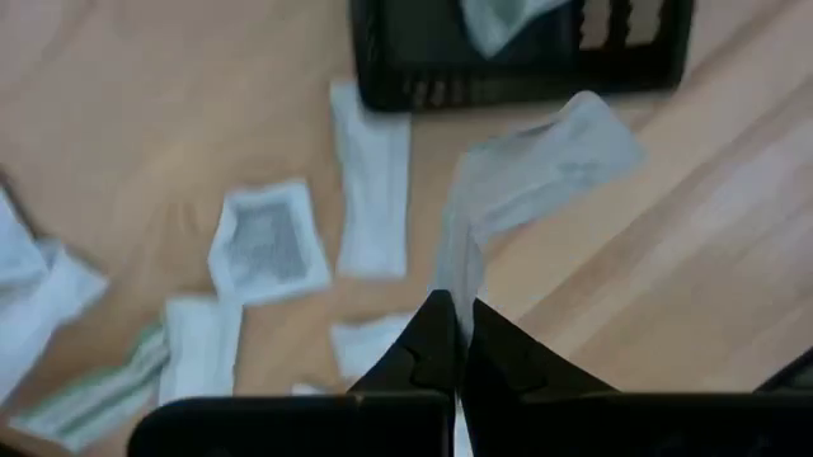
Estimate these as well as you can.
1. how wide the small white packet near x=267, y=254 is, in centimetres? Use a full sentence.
For the small white packet near x=267, y=254, the width is 4.9 cm.
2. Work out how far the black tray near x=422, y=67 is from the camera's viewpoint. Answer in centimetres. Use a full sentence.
From where the picture was taken, the black tray near x=422, y=67 is about 17.0 cm away.
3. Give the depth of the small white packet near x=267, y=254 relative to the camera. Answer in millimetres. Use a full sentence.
In camera coordinates, the small white packet near x=267, y=254 has a depth of 188 mm.
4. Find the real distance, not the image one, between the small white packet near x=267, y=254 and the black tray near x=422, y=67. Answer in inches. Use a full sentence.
The distance separating the small white packet near x=267, y=254 and the black tray near x=422, y=67 is roughly 4.2 in.
